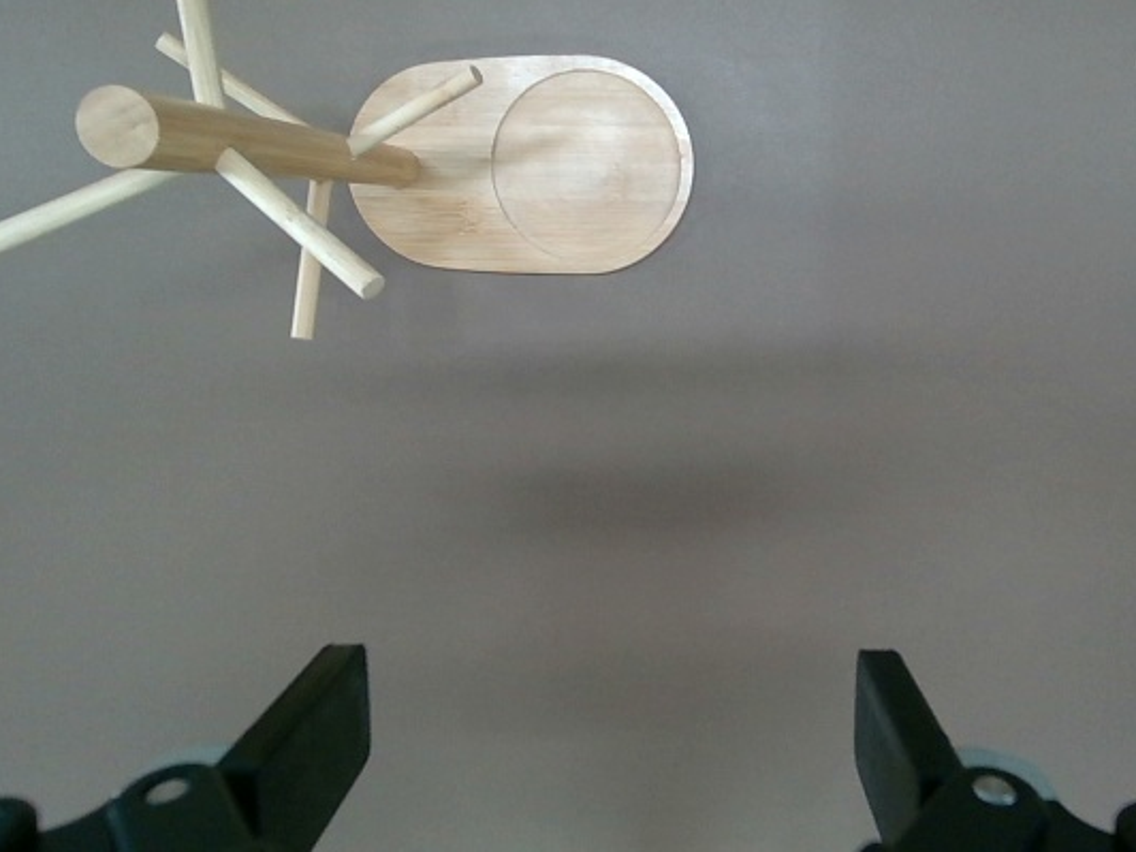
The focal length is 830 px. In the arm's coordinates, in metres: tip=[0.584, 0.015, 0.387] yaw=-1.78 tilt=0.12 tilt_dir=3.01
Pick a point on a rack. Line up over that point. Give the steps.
Rack: pixel (522, 165)
Where the gripper would land: (647, 322)
Error right in the picture: about -0.077 m
Error up in the picture: about 0.103 m
Picture right, in the arm's axes = (cos(yaw), sin(yaw)) = (cos(-1.78), sin(-1.78)) = (-0.208, -0.978)
Picture up, in the arm's axes = (-sin(yaw), cos(yaw)) = (0.978, -0.208)
Move = error right * picture right + error up * picture up = -0.077 * (-0.208, -0.978) + 0.103 * (0.978, -0.208) = (0.117, 0.054) m
Goal = tip + move = (0.584, 0.015) + (0.117, 0.054) = (0.701, 0.069) m
Distance to move = sqrt(0.117^2 + 0.054^2) = 0.129 m
Already lined up (within 0.02 m)? 0.129 >= 0.02, so no
